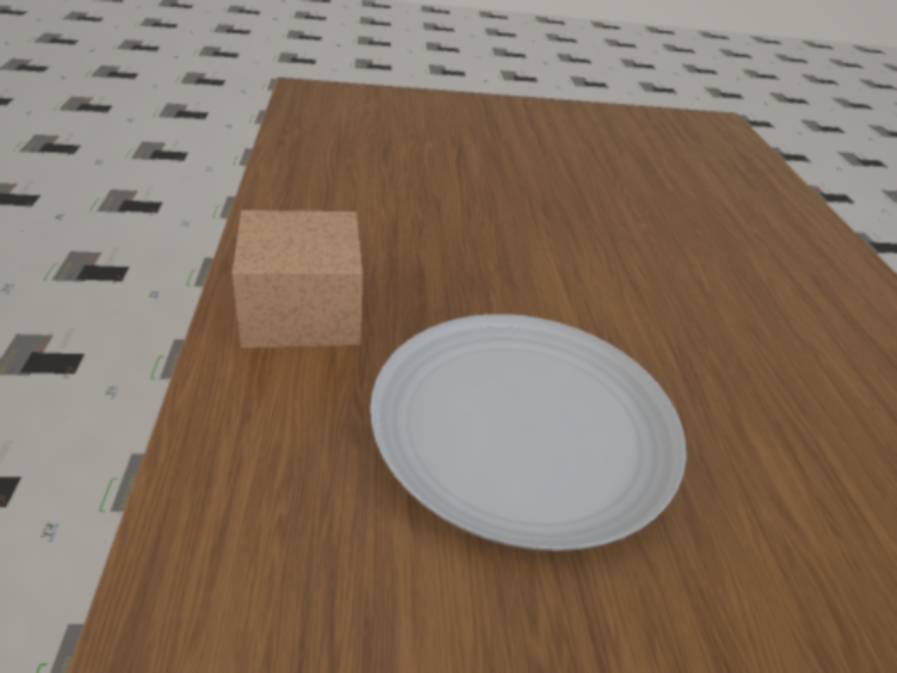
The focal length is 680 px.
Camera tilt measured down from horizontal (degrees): 39
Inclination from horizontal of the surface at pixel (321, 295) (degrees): 90
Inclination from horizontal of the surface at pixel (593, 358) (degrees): 22
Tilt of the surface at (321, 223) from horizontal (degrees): 0
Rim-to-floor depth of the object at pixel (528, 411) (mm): 20
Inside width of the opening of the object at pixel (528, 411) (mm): 275
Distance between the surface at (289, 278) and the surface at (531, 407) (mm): 253
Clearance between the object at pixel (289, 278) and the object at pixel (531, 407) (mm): 47
